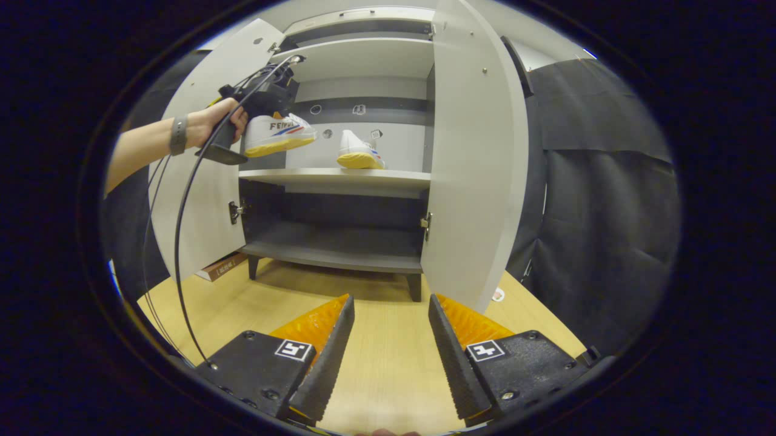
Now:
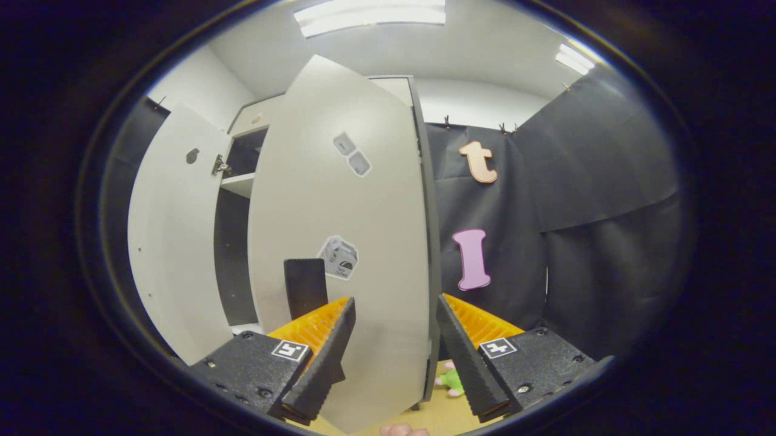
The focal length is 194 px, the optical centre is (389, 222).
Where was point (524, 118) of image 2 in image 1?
[537, 65]
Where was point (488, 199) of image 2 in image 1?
hidden
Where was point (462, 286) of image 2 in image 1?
hidden
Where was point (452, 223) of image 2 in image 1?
hidden
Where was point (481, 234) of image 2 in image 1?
hidden
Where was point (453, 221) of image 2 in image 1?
hidden
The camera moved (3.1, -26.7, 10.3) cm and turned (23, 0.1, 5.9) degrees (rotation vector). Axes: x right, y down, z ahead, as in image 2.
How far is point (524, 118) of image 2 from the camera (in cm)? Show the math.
In image 1: (537, 65)
Lens distortion: too large to triangulate
Depth by eye ≈ 95.3 cm
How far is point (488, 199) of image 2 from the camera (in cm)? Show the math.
In image 1: hidden, so can't triangulate
Depth by eye ≈ 82.9 cm
